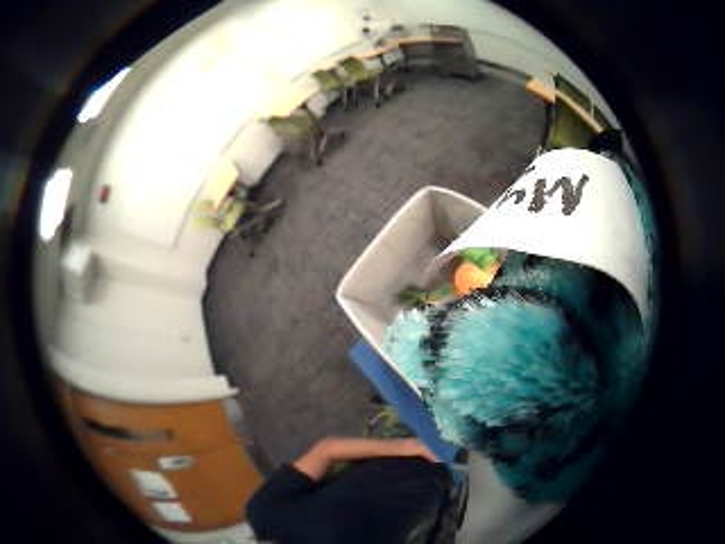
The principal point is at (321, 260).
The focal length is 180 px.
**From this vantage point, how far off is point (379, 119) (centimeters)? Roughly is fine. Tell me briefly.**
The camera is separated from point (379, 119) by 180 centimeters.

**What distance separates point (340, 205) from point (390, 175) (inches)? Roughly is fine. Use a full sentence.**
The actual distance between point (340, 205) and point (390, 175) is close to 21 inches.

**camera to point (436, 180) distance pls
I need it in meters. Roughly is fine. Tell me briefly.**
The distance from the camera to point (436, 180) is 1.17 meters.

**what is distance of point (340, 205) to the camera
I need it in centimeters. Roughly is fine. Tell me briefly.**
The distance between the lens and point (340, 205) is 161 centimeters.

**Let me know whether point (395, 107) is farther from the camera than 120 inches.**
nope

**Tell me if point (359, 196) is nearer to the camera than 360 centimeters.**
yep

